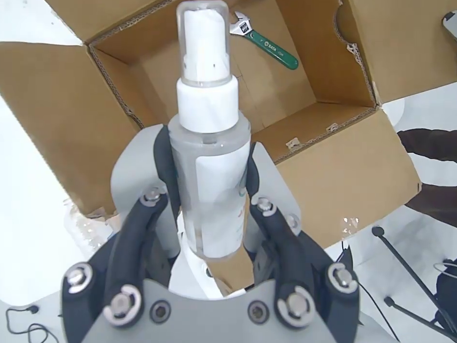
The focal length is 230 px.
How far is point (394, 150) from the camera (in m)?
0.285
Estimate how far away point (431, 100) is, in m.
1.234
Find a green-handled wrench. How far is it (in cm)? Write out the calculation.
Position in the image: (266, 46)
Edges: (235, 22), (298, 60)
Size in the image = sqrt((298 - 235)**2 + (60 - 22)**2) = 74 px
True size ~ 13.5 cm
Depth = focal length * true size / size in the image = 230 * 13.5 / 74 = 42.0 cm
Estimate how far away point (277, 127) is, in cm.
42.4
